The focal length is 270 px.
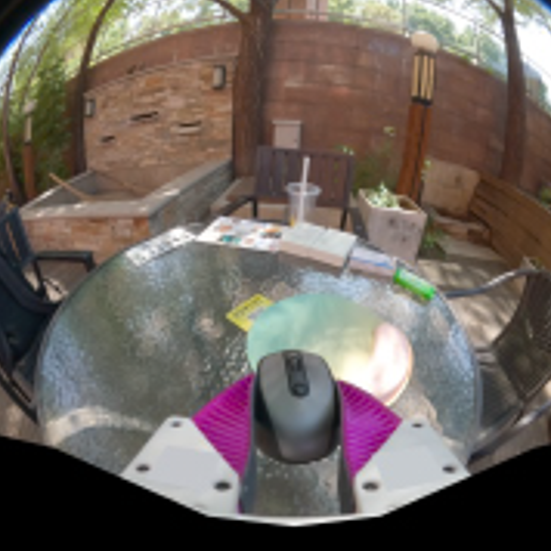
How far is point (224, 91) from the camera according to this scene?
2666 mm

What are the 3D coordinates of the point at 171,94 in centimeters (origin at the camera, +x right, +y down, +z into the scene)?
(-138.5, -233.2, 271.2)

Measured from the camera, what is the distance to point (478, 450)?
413 mm

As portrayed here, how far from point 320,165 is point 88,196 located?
11.681 feet

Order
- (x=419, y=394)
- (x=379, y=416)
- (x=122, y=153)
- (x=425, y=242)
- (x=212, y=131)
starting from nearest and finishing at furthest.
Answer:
(x=379, y=416), (x=419, y=394), (x=425, y=242), (x=212, y=131), (x=122, y=153)

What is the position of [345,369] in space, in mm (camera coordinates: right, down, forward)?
(92, 127, 341)

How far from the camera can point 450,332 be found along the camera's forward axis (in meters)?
0.402

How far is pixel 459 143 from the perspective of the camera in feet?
8.588

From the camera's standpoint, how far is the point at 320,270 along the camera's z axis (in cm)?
55.3

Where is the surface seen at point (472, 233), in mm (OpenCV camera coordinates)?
(2315, -515, 2566)

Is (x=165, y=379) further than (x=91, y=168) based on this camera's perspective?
No

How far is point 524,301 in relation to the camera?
0.639 meters

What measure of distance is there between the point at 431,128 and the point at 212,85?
279.2 centimetres

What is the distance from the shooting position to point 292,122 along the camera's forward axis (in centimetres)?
287.1

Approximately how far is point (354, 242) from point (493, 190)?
3196 mm

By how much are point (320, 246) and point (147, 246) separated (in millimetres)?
423

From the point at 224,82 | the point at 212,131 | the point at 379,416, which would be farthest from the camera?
the point at 212,131

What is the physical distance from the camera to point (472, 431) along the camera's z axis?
238 millimetres

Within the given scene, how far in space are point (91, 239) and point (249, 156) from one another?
2.090m

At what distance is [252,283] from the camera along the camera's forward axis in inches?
20.12

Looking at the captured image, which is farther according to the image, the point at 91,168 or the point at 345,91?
the point at 91,168

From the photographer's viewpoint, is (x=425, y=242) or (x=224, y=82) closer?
(x=425, y=242)

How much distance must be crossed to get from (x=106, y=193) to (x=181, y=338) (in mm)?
4223
